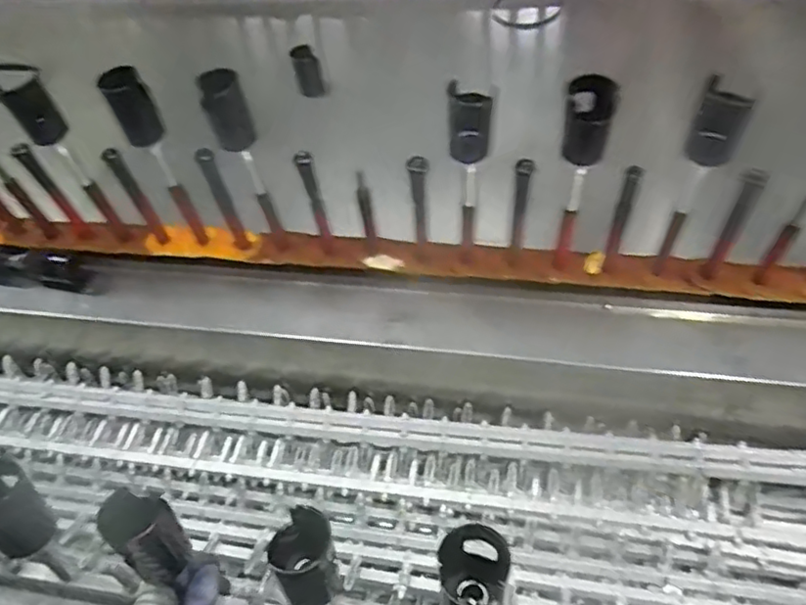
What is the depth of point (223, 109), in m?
0.576
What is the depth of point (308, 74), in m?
0.954
